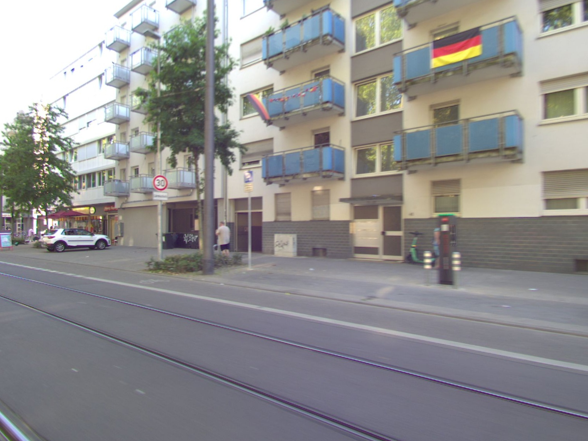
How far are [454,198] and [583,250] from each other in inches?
155

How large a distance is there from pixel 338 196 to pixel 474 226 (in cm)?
548

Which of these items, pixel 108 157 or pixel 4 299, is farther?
pixel 108 157

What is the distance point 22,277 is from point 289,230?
11.1 meters

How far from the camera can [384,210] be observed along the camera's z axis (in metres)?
16.0

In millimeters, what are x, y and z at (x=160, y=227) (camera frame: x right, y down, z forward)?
(-9147, 428, 25609)

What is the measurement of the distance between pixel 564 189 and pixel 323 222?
861cm

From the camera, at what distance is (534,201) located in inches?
503

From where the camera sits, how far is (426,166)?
14.3 meters

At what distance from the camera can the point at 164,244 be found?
78.7 ft

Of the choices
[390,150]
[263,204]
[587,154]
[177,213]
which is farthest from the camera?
[177,213]

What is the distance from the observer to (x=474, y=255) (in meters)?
13.7

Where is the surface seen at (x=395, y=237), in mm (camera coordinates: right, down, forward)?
(4004, 663, 15727)

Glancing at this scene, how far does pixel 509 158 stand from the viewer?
13063 millimetres

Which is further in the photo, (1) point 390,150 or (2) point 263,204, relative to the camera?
(2) point 263,204

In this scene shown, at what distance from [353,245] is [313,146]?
446cm

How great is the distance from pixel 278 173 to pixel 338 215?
3294mm

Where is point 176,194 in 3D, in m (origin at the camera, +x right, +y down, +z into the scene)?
(-7.59, -1.62, 24.16)

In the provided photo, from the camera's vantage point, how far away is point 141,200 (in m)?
26.7

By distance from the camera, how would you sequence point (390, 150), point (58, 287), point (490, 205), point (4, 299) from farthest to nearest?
1. point (390, 150)
2. point (490, 205)
3. point (58, 287)
4. point (4, 299)

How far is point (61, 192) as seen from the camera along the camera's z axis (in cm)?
2943

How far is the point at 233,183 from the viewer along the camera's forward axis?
21188 millimetres

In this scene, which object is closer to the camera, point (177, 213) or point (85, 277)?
point (85, 277)
